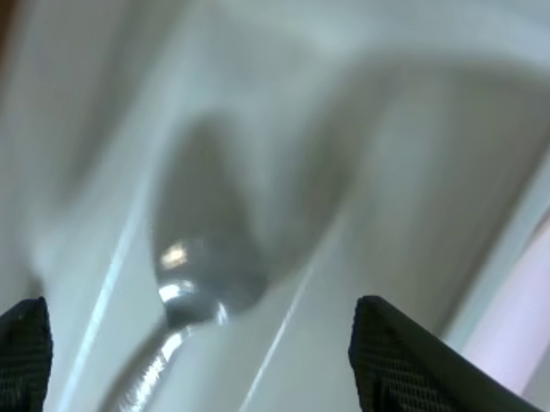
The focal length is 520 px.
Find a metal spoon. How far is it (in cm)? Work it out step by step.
Location: (209, 263)
Opposite edges: (155, 275), (253, 303)
Size in pixels = √((253 − 155)² + (303 − 275)²) = 102 px
Physical size ≈ 3.0 cm
Distance from the camera = focal length × physical size / size in pixels = 520 × 3.0 / 102 = 15.3 cm
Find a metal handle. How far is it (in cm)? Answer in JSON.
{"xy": [134, 388], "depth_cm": 15.9}
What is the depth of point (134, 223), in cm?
14.5
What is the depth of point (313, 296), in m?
0.149
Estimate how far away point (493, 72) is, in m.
0.133
